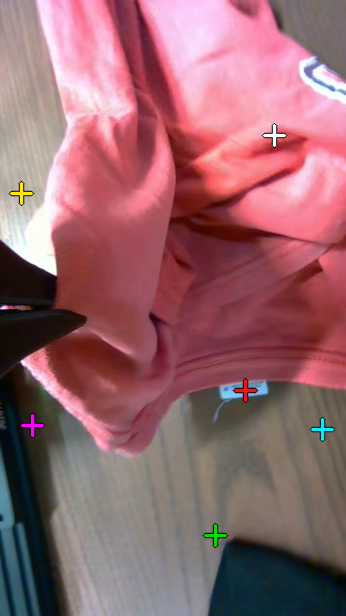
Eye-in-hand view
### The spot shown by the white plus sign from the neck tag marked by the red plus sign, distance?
16.6 cm.

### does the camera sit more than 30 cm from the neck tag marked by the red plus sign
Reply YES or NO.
NO.

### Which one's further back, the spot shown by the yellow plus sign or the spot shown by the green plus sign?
The spot shown by the yellow plus sign.

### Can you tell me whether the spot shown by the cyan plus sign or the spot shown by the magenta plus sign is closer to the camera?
The spot shown by the cyan plus sign.

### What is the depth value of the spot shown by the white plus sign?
19.4 cm.

